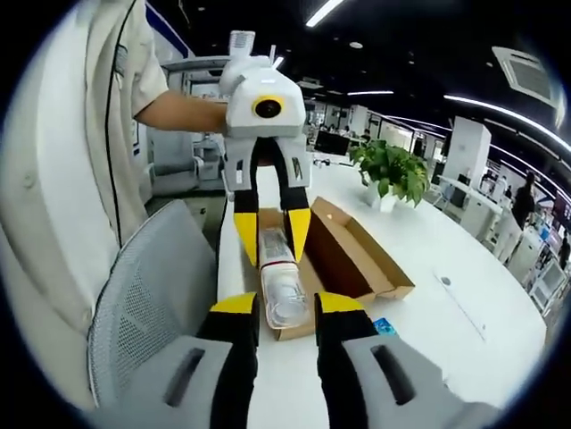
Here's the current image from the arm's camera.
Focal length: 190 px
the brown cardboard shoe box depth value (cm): 34
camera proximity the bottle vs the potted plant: bottle
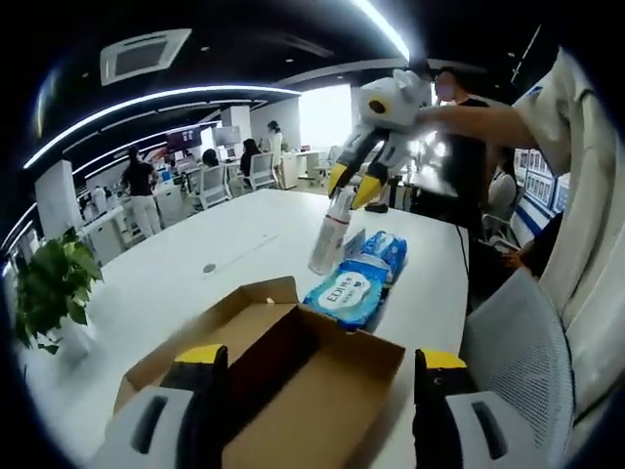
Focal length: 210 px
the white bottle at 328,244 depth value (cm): 27
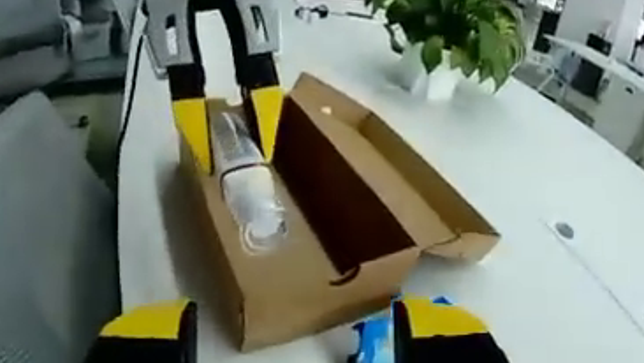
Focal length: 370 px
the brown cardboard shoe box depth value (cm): 35
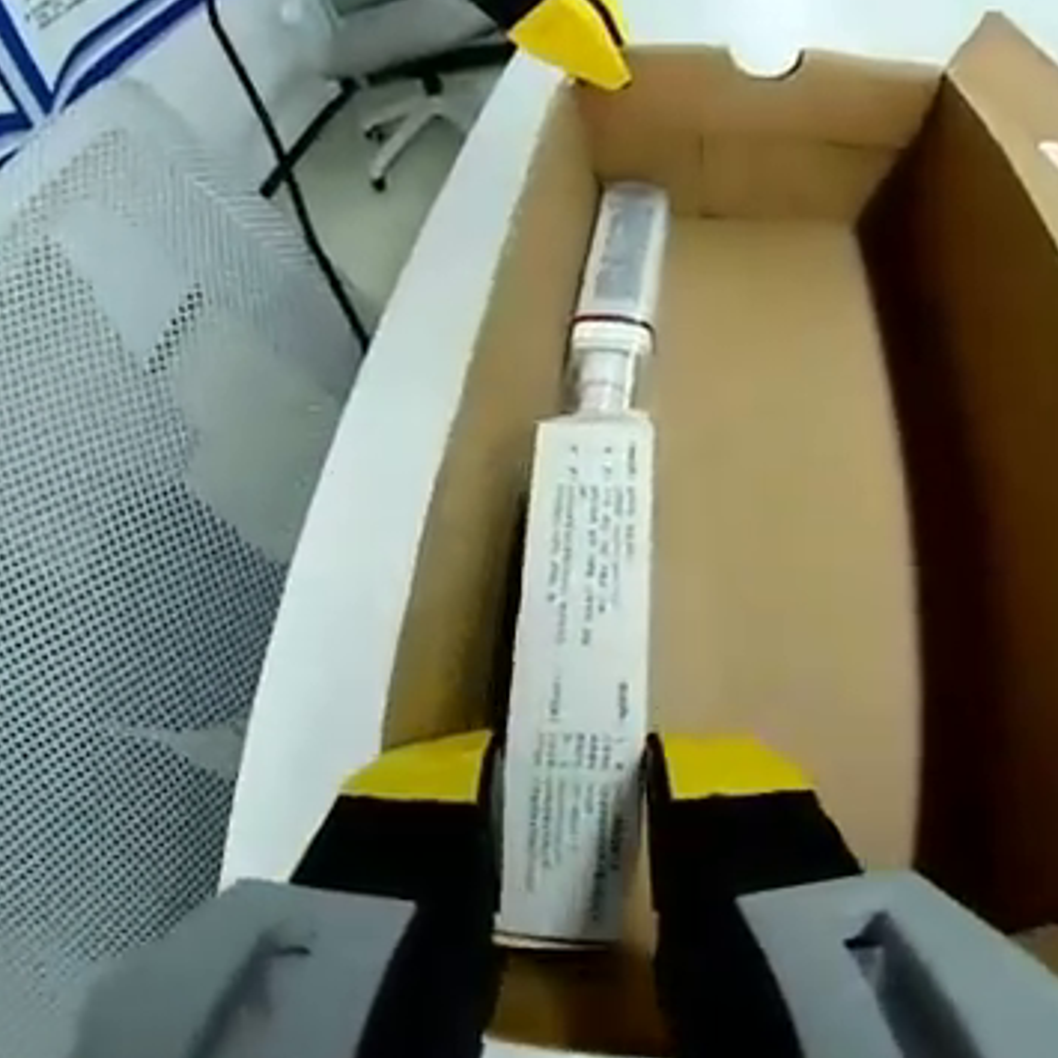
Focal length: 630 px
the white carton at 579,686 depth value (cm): 12
